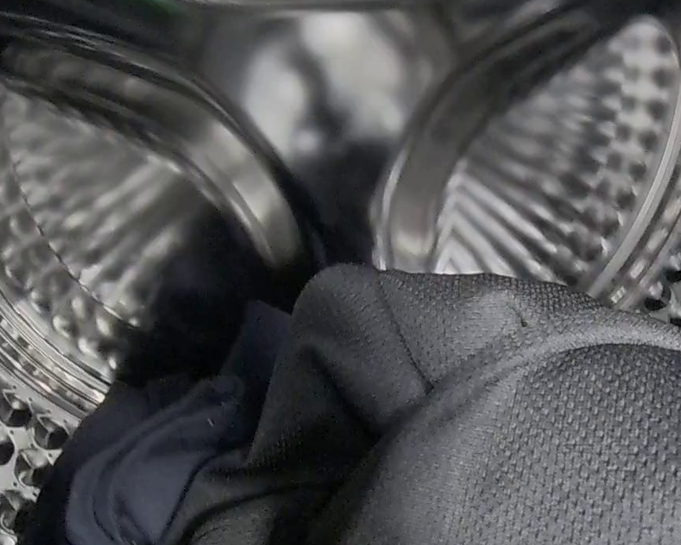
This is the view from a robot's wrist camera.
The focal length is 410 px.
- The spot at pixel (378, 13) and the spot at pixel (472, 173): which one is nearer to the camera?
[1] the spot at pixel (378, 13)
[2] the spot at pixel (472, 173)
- 1
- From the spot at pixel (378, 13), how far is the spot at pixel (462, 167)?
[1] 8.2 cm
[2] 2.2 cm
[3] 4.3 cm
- 1
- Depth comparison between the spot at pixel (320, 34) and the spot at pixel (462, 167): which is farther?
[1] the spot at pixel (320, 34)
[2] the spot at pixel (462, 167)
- 2
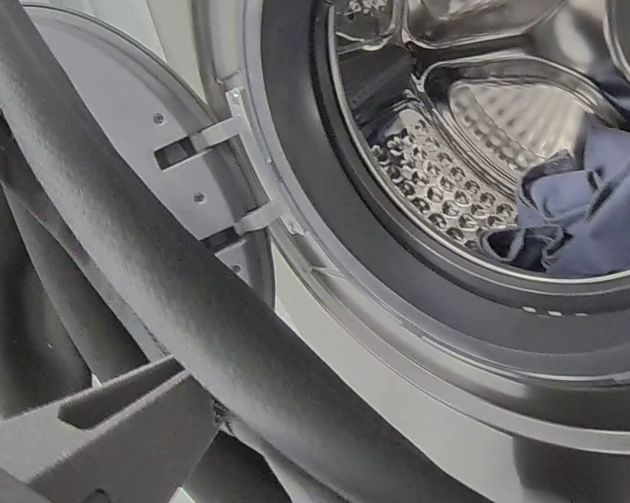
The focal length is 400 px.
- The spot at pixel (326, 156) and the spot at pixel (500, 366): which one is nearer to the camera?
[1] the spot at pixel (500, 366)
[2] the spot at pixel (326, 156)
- 1
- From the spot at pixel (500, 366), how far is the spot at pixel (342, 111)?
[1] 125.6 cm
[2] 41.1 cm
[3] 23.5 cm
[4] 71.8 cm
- 3
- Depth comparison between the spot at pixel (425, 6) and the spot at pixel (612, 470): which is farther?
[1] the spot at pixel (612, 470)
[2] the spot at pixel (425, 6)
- 2
